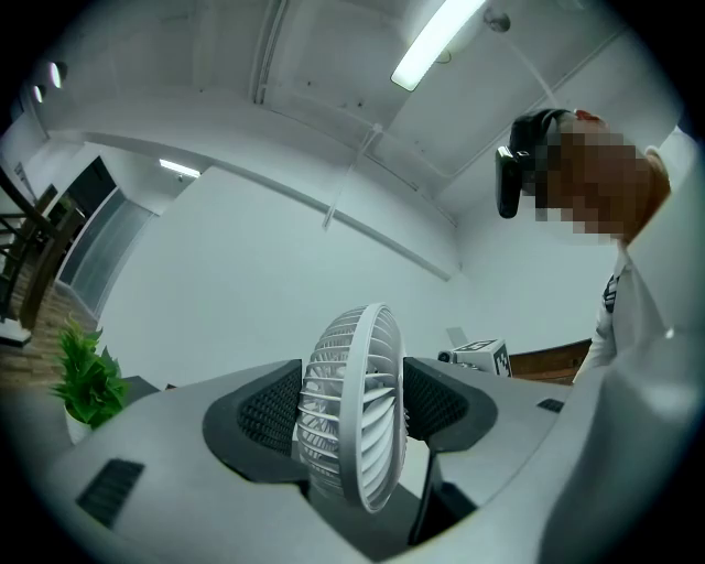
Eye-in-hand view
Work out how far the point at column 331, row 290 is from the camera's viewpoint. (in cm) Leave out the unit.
99.5
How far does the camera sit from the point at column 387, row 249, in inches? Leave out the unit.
51.1
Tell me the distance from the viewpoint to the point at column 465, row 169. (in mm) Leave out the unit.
1369
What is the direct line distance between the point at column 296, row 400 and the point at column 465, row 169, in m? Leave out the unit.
2.170
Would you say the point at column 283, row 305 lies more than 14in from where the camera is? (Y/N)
Y.
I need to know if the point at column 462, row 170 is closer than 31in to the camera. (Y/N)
N.
